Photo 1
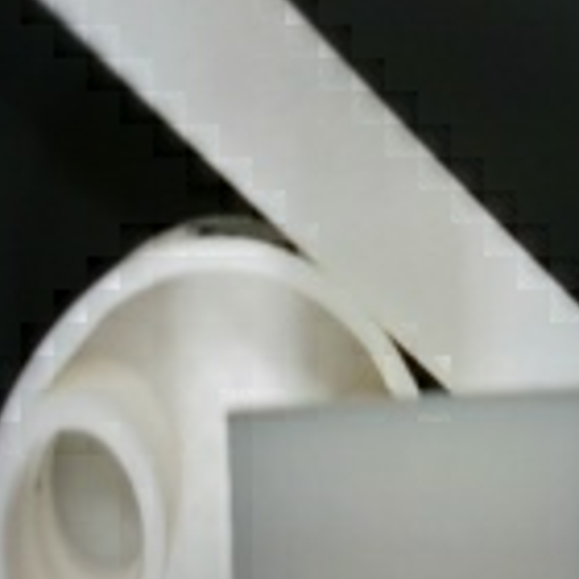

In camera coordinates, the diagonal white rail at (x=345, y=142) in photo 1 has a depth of 120 millimetres.
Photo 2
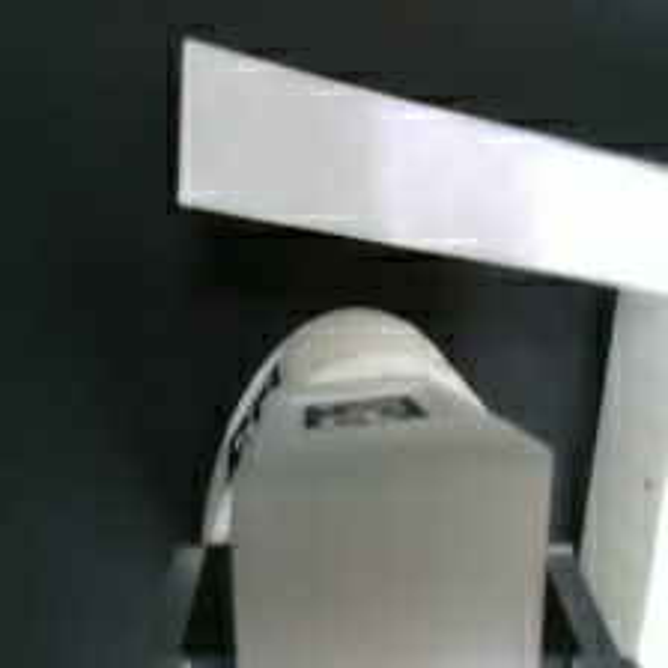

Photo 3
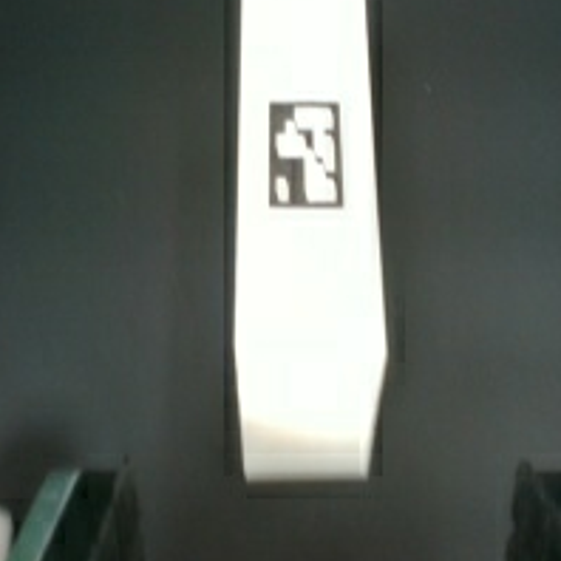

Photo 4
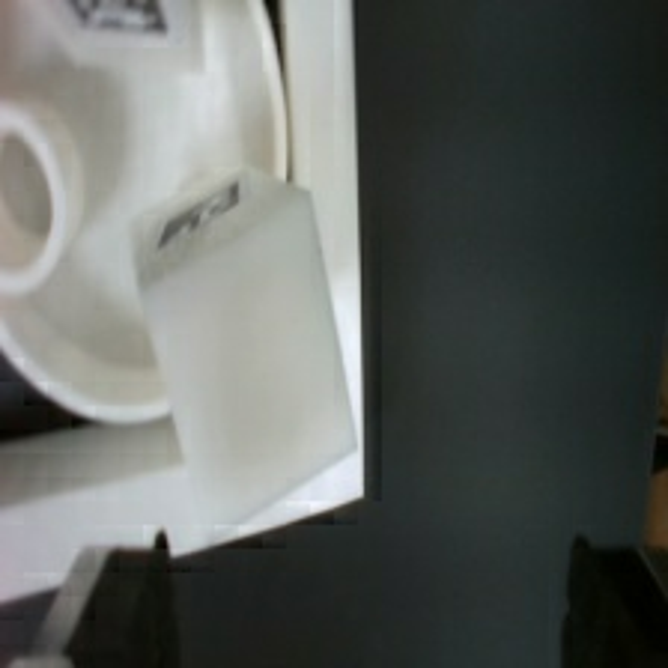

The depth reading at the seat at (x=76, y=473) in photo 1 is 151 millimetres.
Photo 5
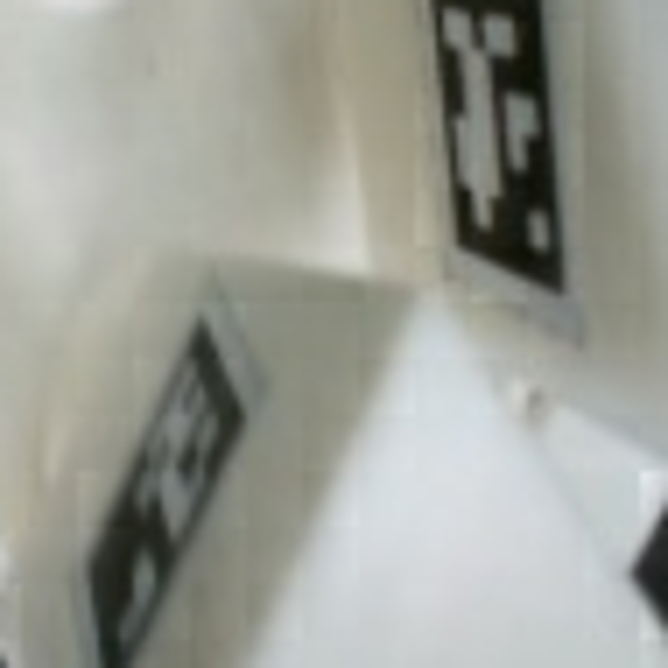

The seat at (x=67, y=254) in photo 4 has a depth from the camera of 159 millimetres.
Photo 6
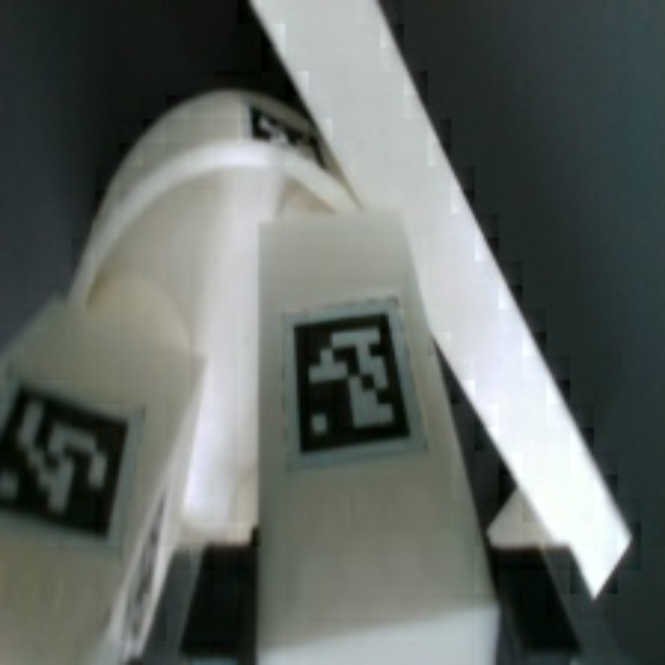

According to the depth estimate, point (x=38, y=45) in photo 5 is 164 millimetres from the camera.
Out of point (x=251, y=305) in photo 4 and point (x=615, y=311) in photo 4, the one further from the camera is point (x=615, y=311) in photo 4.
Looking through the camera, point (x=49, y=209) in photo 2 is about 129 millimetres away.
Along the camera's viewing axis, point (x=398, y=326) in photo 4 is 203 millimetres out.
